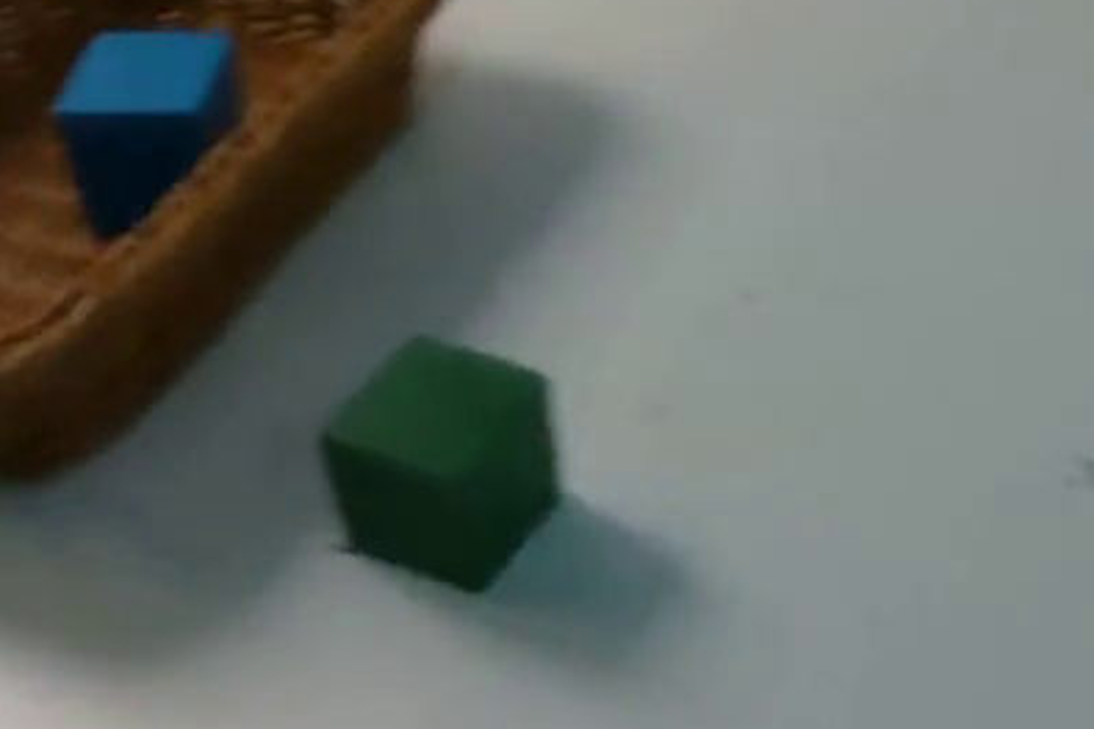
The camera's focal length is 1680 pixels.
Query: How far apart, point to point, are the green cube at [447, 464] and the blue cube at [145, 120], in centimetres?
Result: 19.6 cm
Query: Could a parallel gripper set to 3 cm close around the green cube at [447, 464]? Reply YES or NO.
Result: NO
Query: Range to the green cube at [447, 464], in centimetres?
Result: 48.3 cm
